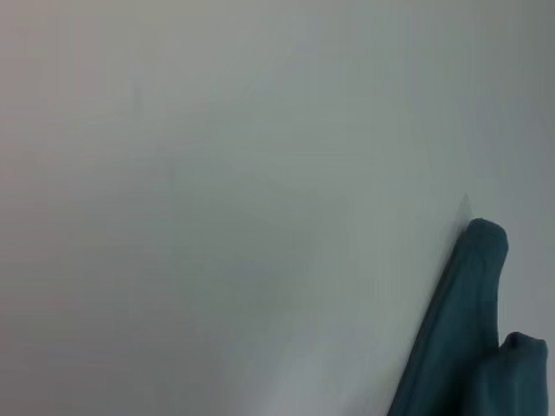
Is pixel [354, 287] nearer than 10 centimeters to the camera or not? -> no
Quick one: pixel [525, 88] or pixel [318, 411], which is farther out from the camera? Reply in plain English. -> Of pixel [318, 411] and pixel [525, 88], the more distant from the viewpoint is pixel [525, 88].
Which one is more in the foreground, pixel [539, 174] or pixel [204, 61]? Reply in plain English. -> Between pixel [539, 174] and pixel [204, 61], the one more in the foreground is pixel [204, 61].
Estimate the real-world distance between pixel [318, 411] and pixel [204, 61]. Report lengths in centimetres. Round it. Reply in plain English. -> Measured point to point, pixel [318, 411] and pixel [204, 61] are 9 centimeters apart.
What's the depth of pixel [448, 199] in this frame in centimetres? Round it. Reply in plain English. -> Pixel [448, 199] is at a depth of 30 centimeters.
